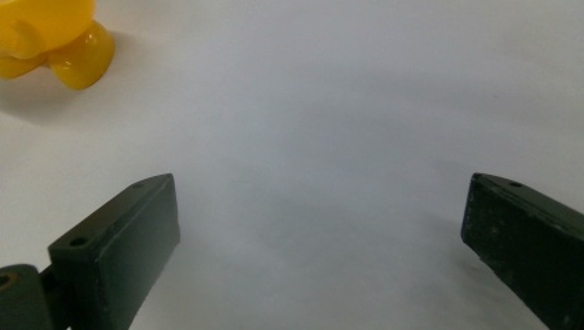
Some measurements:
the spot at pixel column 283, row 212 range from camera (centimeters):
12
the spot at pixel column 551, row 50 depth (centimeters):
14
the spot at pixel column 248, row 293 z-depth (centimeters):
11
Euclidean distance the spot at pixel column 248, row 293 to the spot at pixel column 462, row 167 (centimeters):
10
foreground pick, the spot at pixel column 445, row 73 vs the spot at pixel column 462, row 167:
spot at pixel column 462, row 167
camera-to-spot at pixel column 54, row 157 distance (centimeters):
16
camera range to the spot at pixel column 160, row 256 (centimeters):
8
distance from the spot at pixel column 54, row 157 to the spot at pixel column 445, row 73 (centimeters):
21
